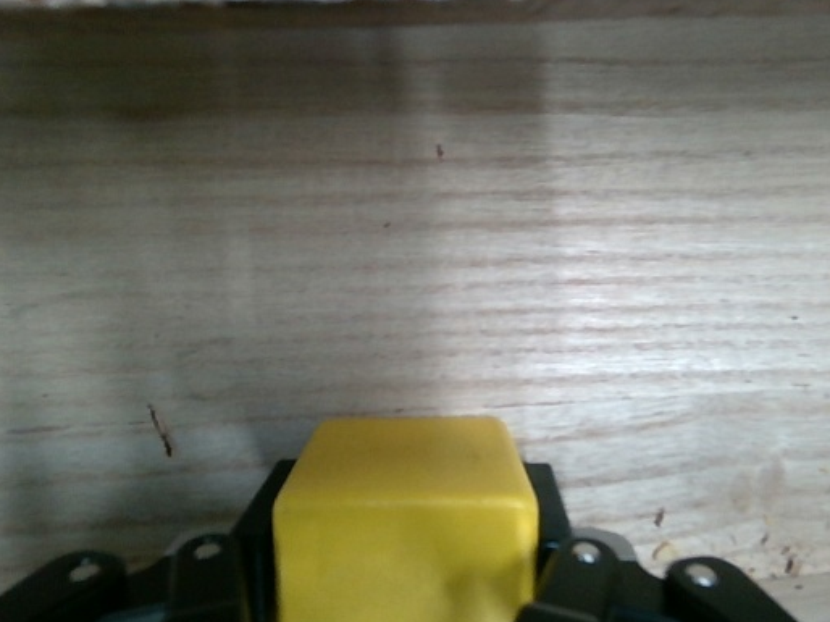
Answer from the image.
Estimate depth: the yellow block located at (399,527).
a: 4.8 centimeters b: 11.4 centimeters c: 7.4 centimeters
b

